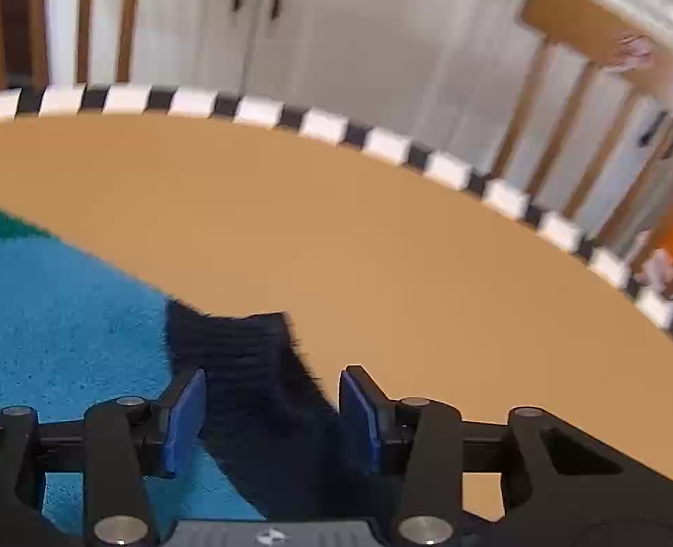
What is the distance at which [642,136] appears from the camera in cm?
87.2

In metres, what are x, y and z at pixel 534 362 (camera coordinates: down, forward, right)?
(0.044, 0.239, 0.098)

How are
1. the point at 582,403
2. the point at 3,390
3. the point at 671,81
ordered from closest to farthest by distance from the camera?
the point at 3,390 < the point at 582,403 < the point at 671,81

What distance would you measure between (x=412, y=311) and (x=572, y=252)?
13.3 cm

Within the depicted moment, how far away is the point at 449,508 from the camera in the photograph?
6.4 cm

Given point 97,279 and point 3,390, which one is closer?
point 3,390

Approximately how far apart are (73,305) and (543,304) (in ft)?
0.748

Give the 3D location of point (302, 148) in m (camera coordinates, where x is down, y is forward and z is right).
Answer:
(-0.073, 0.295, -0.019)

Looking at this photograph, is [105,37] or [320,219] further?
[105,37]

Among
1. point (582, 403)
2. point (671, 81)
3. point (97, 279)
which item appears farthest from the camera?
point (671, 81)

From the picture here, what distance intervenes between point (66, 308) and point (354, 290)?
0.127m

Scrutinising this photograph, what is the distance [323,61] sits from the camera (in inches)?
34.15

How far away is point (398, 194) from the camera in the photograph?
289 mm

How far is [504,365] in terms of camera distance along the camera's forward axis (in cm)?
23.3

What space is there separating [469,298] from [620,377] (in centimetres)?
9.9

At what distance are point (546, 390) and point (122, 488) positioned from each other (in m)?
0.213

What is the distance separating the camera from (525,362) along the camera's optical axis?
23.7 centimetres

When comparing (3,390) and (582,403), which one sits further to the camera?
(582,403)

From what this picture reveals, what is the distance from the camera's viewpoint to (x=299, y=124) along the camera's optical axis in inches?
12.21

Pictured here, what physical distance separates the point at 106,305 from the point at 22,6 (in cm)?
156.3

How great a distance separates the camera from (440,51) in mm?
829

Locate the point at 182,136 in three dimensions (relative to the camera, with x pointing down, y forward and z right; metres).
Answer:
(-0.078, 0.276, -0.086)

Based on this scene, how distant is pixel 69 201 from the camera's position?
0.227 meters
